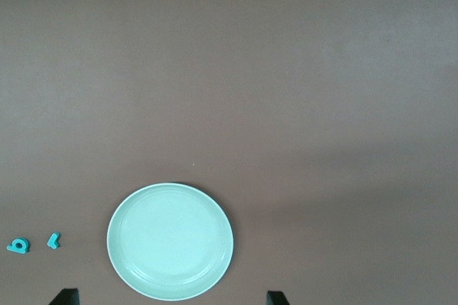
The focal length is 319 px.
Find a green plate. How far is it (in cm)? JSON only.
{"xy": [171, 242], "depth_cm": 52.2}
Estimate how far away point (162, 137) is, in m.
0.490
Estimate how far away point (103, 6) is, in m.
0.453
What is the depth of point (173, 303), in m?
0.550
